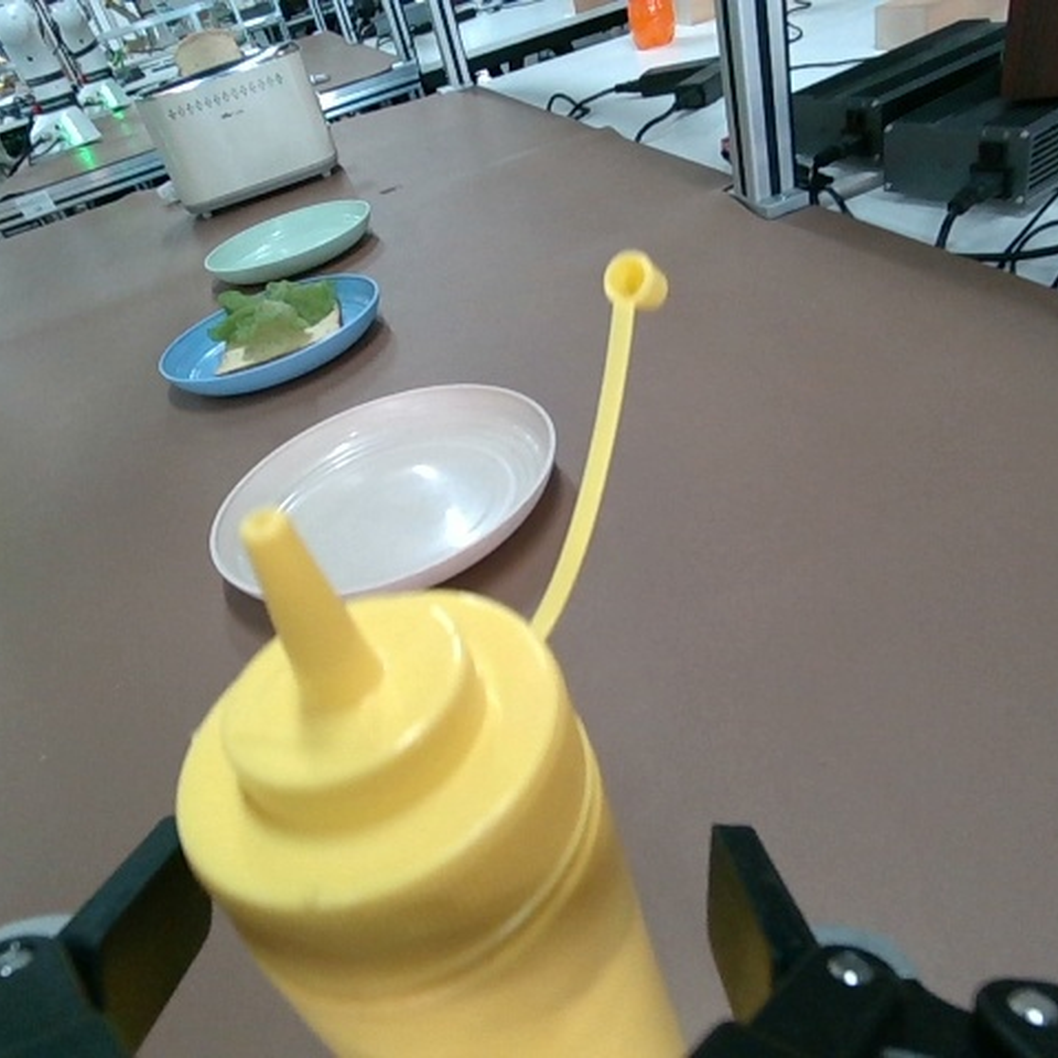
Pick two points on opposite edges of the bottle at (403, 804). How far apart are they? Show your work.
True size ≈ 5.5 cm
Edge pixels: (195, 869), (589, 747)
Size in the image = √((589 − 195)² + (869 − 747)²) = 412 px
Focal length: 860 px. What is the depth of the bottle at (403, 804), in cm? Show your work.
Depth = focal length × true size ÷ size in the image = 860 × 5.5 ÷ 412 = 11.5 cm
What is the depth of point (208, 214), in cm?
130.3
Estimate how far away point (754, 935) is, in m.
0.118
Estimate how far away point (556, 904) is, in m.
0.117
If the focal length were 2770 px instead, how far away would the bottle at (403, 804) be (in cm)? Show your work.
Depth = focal length × true size ÷ size in the image = 2770 × 5.5 ÷ 412 = 37.0 cm
